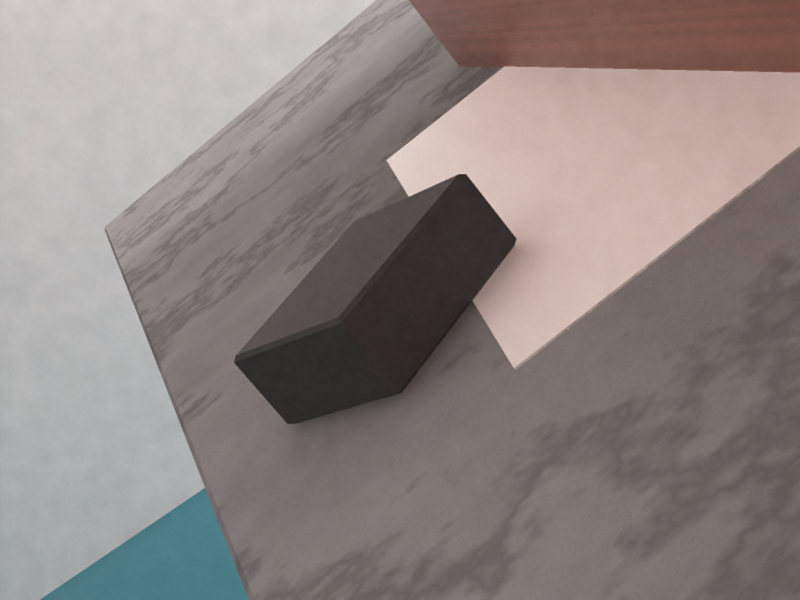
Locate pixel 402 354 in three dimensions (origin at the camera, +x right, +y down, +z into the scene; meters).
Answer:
(0.001, 0.013, 0.362)

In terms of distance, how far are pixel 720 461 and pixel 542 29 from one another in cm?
29.5

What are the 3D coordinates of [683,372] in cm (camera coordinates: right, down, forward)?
(5.2, 1.3, 27.2)

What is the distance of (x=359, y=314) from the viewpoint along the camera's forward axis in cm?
35.7

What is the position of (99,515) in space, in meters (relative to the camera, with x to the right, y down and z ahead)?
(-0.759, 0.544, 3.780)

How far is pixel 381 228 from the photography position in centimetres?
39.6

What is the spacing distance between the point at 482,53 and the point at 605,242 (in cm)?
26.4

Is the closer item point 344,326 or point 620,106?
point 344,326

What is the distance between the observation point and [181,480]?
3725 mm

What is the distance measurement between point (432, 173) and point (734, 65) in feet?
0.506

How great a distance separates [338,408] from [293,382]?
1.4 centimetres

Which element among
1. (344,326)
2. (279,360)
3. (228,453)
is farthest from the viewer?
(228,453)

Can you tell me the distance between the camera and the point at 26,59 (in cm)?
333.4

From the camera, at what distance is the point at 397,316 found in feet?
1.195

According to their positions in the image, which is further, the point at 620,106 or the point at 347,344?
the point at 620,106

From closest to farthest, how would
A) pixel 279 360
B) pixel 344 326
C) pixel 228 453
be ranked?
pixel 344 326 → pixel 279 360 → pixel 228 453

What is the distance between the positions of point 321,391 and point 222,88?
9.896ft

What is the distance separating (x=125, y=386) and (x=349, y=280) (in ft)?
10.927

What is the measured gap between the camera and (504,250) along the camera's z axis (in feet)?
1.283

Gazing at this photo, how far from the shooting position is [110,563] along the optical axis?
3740 millimetres

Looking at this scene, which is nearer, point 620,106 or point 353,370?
point 353,370

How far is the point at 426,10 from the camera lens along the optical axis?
0.628m

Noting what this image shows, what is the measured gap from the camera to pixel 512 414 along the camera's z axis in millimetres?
308
